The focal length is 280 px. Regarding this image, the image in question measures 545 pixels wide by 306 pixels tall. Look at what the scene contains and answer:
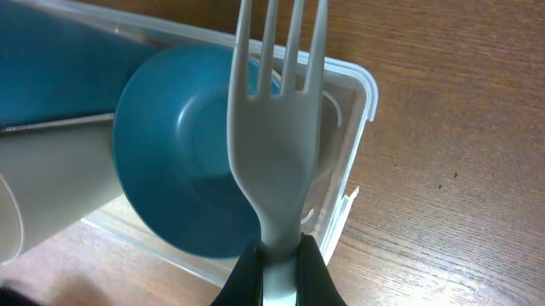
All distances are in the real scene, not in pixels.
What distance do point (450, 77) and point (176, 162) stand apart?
0.263 meters

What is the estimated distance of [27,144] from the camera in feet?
0.616

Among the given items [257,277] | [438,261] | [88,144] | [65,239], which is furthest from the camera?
[65,239]

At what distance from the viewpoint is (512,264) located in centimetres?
24.2

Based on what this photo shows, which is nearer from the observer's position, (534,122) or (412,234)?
(534,122)

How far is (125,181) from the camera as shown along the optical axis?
0.789 feet

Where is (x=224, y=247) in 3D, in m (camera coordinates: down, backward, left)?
(0.079, -0.228, 0.038)

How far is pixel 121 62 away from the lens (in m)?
0.237

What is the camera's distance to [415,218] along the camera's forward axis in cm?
26.0

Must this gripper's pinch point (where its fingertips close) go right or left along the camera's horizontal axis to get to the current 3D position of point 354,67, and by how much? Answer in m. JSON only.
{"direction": "right", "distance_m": 0.050}

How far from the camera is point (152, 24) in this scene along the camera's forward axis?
208mm

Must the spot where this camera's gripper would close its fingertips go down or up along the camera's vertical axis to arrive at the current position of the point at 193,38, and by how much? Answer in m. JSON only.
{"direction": "up", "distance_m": 0.116}

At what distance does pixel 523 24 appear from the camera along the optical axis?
0.695ft

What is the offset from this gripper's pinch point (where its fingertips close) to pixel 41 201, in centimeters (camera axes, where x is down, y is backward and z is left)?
(-0.2, -8.8, 15.3)

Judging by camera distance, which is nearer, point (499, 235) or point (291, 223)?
point (291, 223)

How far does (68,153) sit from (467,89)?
1.066 ft

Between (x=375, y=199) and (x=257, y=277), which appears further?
(x=375, y=199)

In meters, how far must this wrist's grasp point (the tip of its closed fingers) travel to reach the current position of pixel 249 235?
0.142

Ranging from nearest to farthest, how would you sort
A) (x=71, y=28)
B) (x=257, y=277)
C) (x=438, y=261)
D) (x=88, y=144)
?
(x=257, y=277) → (x=71, y=28) → (x=88, y=144) → (x=438, y=261)

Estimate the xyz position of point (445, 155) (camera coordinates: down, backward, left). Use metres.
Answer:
(0.003, -0.243, -0.156)

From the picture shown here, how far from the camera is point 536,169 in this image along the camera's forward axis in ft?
0.737

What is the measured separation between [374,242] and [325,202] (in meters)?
0.062

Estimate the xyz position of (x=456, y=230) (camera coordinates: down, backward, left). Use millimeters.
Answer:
(72, -251, -171)

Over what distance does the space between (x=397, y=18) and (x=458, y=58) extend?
61mm

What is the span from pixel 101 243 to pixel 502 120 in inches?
19.60

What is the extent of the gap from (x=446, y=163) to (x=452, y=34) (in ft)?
0.359

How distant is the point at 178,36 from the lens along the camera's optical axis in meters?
0.200
